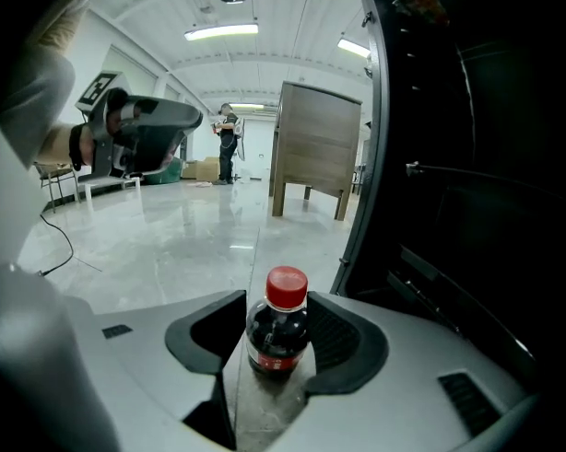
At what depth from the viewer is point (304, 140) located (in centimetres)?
65.9

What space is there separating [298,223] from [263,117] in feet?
19.835

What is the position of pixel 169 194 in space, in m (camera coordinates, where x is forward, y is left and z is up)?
(1.186, 1.197, 0.323)

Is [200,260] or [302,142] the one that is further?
[302,142]

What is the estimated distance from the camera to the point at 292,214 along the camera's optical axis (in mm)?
871

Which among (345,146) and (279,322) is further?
(345,146)

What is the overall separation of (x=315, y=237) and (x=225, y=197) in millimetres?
1005

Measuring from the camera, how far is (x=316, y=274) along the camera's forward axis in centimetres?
34.4

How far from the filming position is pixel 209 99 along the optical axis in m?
3.274

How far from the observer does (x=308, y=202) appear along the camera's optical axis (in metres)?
1.386

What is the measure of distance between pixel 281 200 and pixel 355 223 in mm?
605

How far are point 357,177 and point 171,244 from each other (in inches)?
199.99

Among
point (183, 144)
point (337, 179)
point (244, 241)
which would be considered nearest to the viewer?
point (244, 241)

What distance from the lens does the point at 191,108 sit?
121mm

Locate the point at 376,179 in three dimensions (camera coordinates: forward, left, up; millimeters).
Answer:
(148, -116, 56)

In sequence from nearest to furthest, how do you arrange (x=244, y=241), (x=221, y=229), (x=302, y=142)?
(x=244, y=241), (x=221, y=229), (x=302, y=142)

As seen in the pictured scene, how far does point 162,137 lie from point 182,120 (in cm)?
3.4

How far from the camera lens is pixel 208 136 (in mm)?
4523

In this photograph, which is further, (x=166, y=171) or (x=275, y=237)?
(x=166, y=171)

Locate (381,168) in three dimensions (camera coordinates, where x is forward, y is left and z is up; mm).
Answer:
(139, -118, 69)

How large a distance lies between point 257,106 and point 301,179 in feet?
16.522

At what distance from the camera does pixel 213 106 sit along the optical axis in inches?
151.62

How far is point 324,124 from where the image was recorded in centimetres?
63.6
